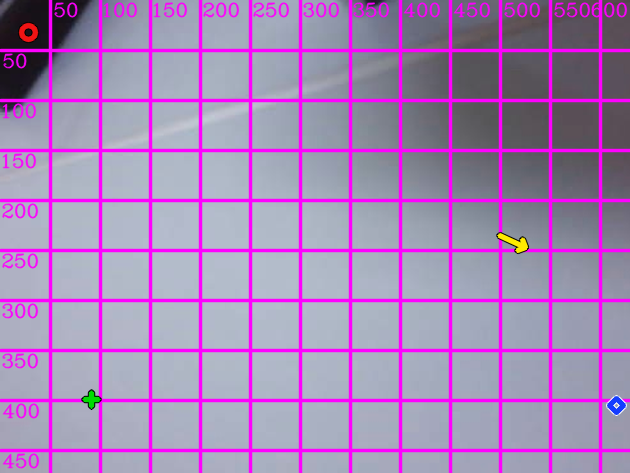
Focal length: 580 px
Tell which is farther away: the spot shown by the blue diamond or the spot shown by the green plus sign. The spot shown by the green plus sign is more distant.
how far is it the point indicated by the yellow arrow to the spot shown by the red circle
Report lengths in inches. About 6.2in.
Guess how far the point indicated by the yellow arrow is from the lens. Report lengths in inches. About 2.5in from the camera.
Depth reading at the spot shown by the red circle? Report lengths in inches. I'd estimate 6.4in.
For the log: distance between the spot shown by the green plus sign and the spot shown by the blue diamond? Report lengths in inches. Best guess: 2.5in.
